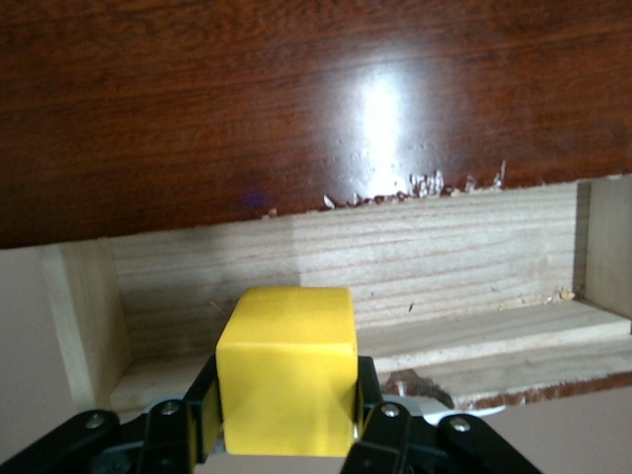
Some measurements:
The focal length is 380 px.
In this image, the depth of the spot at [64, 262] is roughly 17.2 centimetres.
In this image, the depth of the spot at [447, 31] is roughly 14.0 centimetres.
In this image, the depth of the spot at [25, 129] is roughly 12.9 centimetres.
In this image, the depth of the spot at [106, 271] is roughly 20.6 centimetres.
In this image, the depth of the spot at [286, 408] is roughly 13.3 centimetres.
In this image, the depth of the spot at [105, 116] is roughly 13.1 centimetres.
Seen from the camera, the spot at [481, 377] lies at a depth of 19.8 centimetres.
